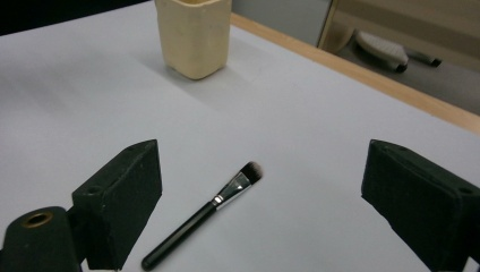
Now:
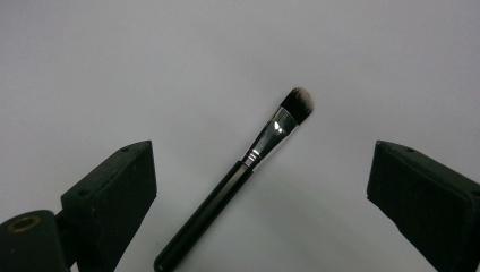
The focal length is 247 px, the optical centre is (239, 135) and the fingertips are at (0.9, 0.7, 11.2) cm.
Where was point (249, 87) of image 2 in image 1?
[221, 159]
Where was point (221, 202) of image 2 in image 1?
[191, 227]
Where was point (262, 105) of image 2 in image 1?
[226, 172]
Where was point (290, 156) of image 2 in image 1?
[245, 203]
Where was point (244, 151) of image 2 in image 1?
[213, 196]
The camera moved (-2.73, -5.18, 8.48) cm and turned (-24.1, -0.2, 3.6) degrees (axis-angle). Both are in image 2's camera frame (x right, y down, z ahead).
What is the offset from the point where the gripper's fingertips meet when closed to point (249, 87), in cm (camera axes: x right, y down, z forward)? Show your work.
Match in image 1: (221, 159)
Lens distortion: small
With the camera's turn undone = (221, 159) rotated by (24.1, 0.2, -3.6) degrees = (219, 53)
Disparity in y = 53 − 87 = -34 px
Pixels from centre = 53 − 135 = -82 px
Depth = (focal length × move down − pixels from centre × move ahead) ÷ disparity = (247 × (-5.18) − (-82) × 8.48) ÷ (-34) = (-1279.46 − (-695.36)) ÷ (-34) = -584.1 ÷ (-34) = 17.2 cm
Right of the camera = (x − centre x) × depth ÷ focal length = (249 − 239) × 17.2 ÷ 247 = 0.7 cm
Down from the camera = (y − centre y) × depth ÷ focal length = (87 − 135) × 17.2 ÷ 247 = -3.3 cm
From the fingertips = (right, down, depth) − fingertips = (0.7, -3.3, 17.2) − (0.9, 0.7, 11.2) = (-0.2, -4.0, 6.0) cm
Between the fingers? no
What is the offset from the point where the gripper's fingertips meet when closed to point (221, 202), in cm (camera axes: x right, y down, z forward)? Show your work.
Match in image 1: (191, 227)
Lens distortion: small
With the camera's turn undone = (191, 227) rotated by (24.1, 0.2, -3.6) degrees = (197, 122)
Disparity in y = 122 − 202 = -80 px
Pixels from centre = 122 − 135 = -13 px
Depth = (focal length × move down − pixels from centre × move ahead) ÷ disparity = (247 × (-5.18) − (-13) × 8.48) ÷ (-80) = (-1279.46 − (-110.24)) ÷ (-80) = -1169.22 ÷ (-80) = 14.6 cm
Right of the camera = (x − centre x) × depth ÷ focal length = (221 − 239) × 14.6 ÷ 247 = -1.1 cm
Down from the camera = (y − centre y) × depth ÷ focal length = (202 − 135) × 14.6 ÷ 247 = 4.0 cm
From the fingertips = (right, down, depth) − fingertips = (-1.1, 4.0, 14.6) − (0.9, 0.7, 11.2) = (-2.0, 3.3, 3.4) cm
Between the fingers? no
